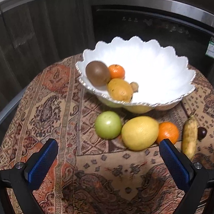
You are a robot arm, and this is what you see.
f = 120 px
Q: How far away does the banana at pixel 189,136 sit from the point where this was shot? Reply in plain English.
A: That's 7.2 inches.
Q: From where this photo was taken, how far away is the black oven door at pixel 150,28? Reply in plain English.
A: Close to 16.0 inches.
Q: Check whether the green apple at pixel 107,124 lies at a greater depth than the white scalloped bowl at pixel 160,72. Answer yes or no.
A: no
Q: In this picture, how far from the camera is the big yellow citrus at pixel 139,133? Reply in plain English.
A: Its depth is about 6.9 inches.
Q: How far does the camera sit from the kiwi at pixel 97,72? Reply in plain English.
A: Somewhere near 10.0 inches.
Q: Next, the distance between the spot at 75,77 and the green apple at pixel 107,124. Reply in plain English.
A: Best guess: 8.2 inches.
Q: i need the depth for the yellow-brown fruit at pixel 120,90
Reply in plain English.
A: 9.4 inches, roughly.
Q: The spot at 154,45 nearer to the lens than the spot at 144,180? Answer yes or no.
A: no
